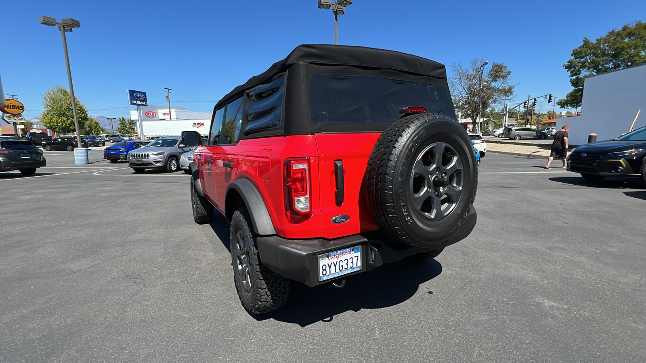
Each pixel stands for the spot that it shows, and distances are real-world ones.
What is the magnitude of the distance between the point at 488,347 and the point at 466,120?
209ft

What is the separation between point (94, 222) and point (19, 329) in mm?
3543

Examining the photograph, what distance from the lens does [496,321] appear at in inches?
98.0

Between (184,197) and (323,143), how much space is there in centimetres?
665

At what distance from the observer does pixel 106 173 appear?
43.9 ft

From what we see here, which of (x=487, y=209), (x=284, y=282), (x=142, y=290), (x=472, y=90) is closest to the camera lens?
(x=284, y=282)

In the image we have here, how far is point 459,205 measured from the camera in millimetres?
2381

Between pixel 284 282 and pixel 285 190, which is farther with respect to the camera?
pixel 284 282

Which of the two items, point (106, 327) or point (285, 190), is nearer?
point (285, 190)

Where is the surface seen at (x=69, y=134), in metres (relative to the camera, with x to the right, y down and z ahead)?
(-50.81, -9.43, 64.00)

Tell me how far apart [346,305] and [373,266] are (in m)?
0.69

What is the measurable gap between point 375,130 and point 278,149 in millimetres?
772

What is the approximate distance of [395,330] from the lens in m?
2.42

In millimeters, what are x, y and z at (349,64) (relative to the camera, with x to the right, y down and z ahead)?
(210, -915, 2498)

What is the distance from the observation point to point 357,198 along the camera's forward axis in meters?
2.29

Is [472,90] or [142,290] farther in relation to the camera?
[472,90]

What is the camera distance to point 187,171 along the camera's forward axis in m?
12.5

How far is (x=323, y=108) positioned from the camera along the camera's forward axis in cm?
233

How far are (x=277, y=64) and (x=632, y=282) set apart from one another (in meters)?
3.85

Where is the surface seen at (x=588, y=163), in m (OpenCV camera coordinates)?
(6.35, -0.43, 7.65)

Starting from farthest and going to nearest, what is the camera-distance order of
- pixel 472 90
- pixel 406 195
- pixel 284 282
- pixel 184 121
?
pixel 184 121 > pixel 472 90 > pixel 284 282 > pixel 406 195

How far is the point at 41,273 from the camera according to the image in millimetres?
3533

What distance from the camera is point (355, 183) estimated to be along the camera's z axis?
2268mm
